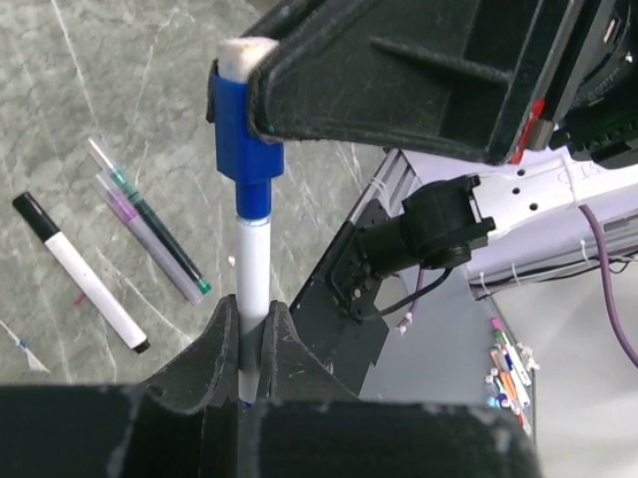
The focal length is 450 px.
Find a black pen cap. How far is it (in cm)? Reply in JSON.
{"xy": [24, 202], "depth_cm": 26.9}
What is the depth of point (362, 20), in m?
0.101
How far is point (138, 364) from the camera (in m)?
0.297
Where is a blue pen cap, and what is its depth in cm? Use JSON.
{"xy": [250, 161], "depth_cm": 10.1}
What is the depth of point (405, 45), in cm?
11.0
